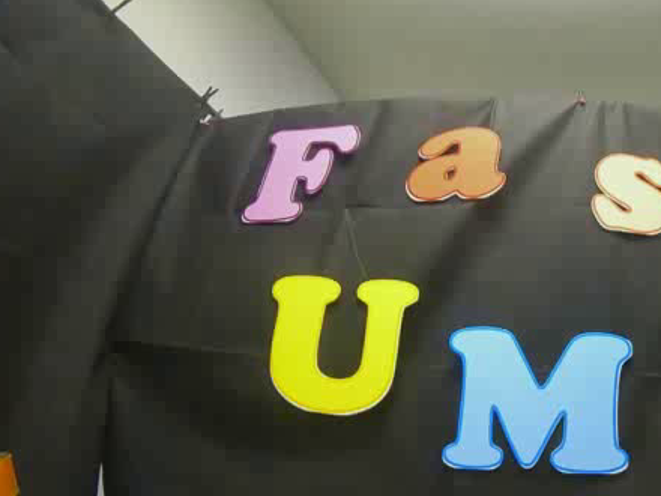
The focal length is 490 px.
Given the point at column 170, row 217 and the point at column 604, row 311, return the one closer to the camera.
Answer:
point at column 604, row 311
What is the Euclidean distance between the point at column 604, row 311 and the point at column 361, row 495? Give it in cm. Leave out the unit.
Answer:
64.9
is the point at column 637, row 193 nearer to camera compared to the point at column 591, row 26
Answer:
Yes.
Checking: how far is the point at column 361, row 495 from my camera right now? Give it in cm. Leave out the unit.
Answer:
84.8
